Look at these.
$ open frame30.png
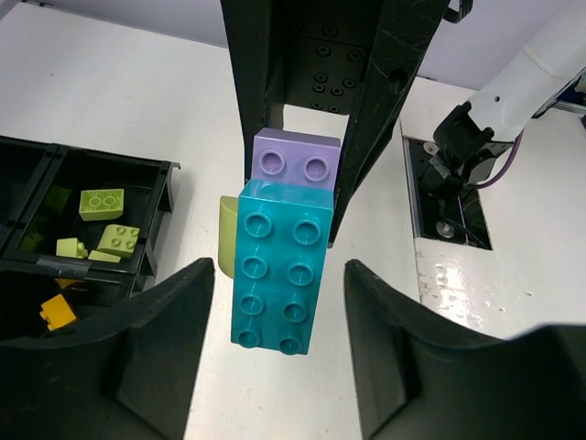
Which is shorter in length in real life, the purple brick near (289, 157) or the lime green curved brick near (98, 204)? the purple brick
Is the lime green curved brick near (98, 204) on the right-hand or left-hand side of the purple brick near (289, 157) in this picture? left
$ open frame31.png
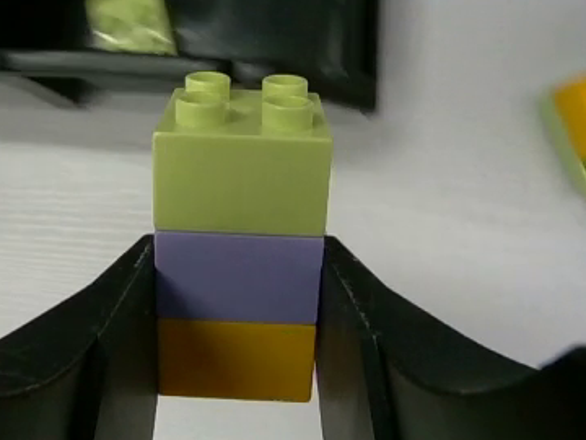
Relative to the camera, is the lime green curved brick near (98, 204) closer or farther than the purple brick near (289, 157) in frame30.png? farther
